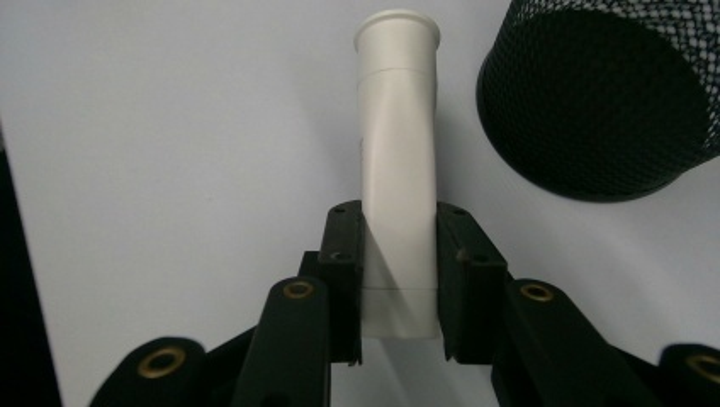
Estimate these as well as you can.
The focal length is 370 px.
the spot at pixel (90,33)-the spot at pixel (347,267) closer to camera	spot at pixel (347,267)
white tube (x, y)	(396,178)
